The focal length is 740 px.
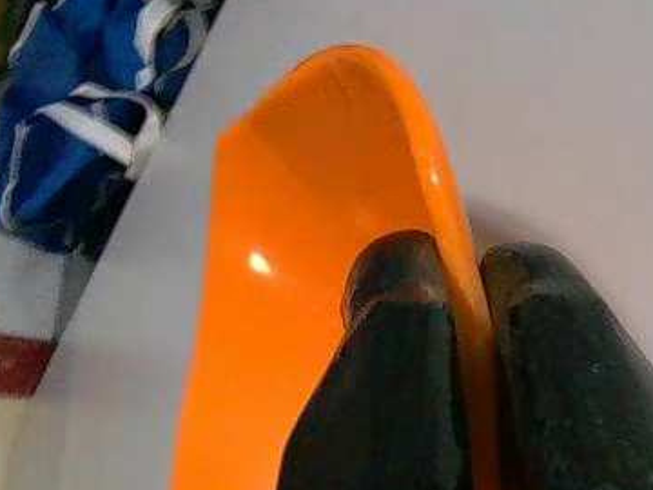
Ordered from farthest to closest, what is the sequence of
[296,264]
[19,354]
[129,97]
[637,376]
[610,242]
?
[19,354], [129,97], [296,264], [610,242], [637,376]

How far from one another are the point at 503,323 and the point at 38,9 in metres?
0.793

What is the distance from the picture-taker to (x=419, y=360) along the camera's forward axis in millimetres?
66

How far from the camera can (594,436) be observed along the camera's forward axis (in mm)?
59

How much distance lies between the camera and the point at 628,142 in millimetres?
153

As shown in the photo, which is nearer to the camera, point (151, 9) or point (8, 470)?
point (151, 9)

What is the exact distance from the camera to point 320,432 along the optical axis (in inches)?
2.58

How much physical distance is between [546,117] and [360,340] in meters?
0.127

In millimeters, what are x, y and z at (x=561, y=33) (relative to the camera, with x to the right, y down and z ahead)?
(61, -55, 183)

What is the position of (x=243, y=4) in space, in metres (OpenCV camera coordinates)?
(-0.055, -0.161, 0.495)

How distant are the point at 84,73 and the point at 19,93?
6.4cm

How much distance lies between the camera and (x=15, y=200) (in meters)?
0.770

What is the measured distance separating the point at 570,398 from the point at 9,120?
0.781 m

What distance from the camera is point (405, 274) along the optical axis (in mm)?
79

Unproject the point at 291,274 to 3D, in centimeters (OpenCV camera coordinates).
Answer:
(-1.0, 0.9, 23.1)

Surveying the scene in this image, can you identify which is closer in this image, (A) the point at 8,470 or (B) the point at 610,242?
(B) the point at 610,242

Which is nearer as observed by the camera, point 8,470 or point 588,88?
point 588,88

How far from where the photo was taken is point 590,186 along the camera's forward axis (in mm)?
160

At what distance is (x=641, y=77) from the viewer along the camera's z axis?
0.154 metres

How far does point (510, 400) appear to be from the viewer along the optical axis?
68 millimetres

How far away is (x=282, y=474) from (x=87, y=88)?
0.746 m

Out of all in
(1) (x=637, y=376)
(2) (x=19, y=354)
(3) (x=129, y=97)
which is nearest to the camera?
(1) (x=637, y=376)

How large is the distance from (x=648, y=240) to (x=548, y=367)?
89 millimetres
